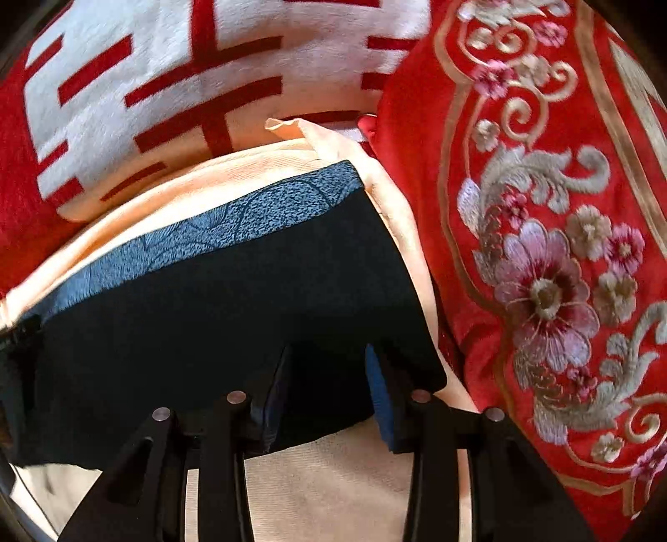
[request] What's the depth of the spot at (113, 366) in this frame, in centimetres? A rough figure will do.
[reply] about 13 centimetres
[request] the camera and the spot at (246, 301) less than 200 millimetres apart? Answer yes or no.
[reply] yes
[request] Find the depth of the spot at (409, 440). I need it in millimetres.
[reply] about 64 millimetres
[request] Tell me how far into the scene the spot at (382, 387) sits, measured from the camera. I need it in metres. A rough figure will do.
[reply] about 0.09 metres
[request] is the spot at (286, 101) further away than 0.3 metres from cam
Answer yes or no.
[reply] no
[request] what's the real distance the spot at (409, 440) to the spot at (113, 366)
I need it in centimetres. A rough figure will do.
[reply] about 19 centimetres
